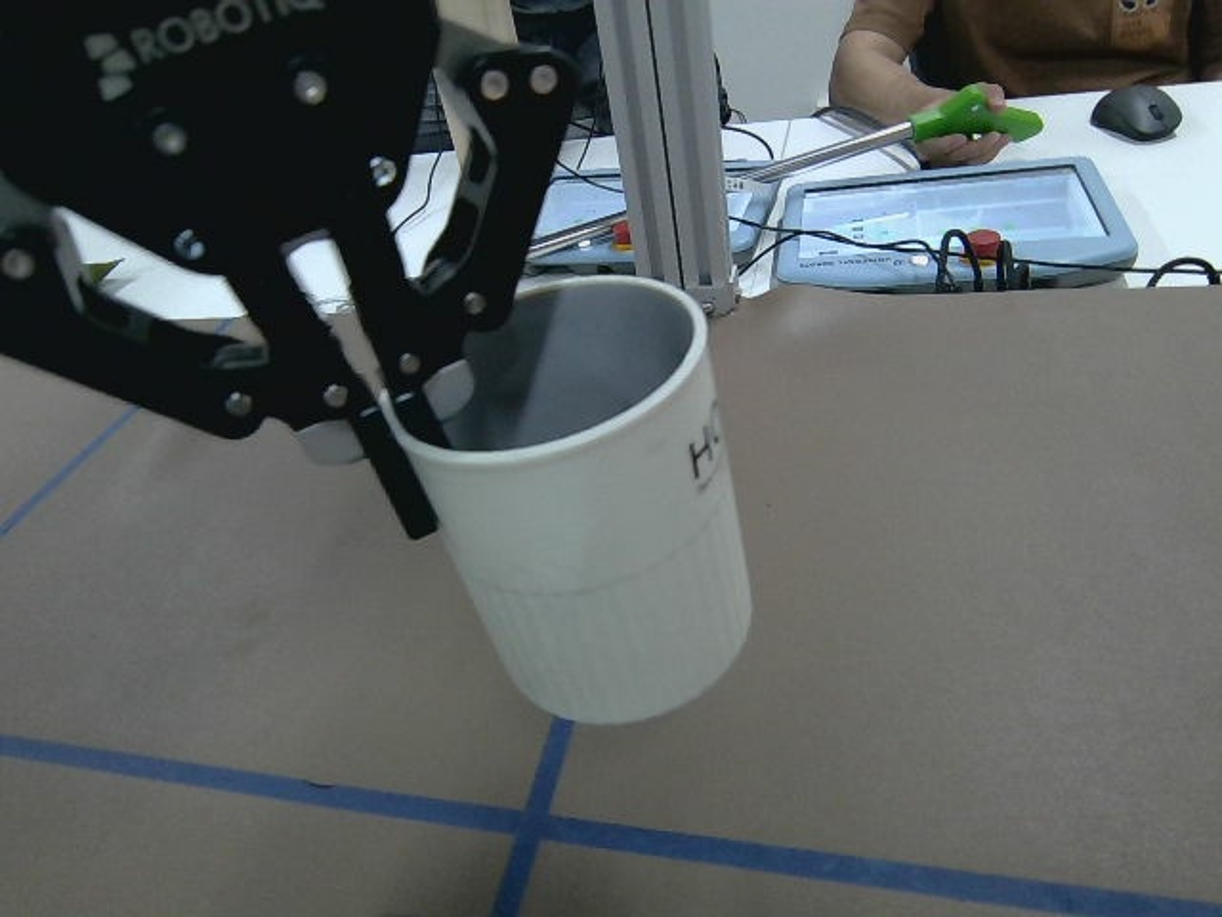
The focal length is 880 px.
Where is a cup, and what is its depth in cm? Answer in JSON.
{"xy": [579, 488], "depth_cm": 19.0}
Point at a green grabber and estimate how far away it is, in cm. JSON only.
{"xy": [965, 113], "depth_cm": 92.0}
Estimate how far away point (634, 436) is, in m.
0.189
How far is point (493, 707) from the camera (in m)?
0.378
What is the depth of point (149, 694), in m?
0.417
